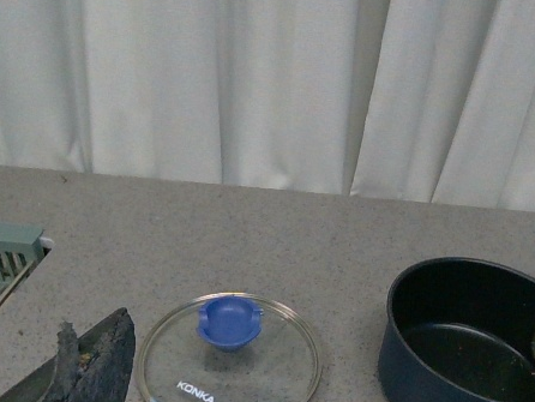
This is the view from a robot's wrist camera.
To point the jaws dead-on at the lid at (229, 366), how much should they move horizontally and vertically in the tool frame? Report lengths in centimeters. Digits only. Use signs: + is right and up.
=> (-6.2, -25.6)
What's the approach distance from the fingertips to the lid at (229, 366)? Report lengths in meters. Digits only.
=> 0.245
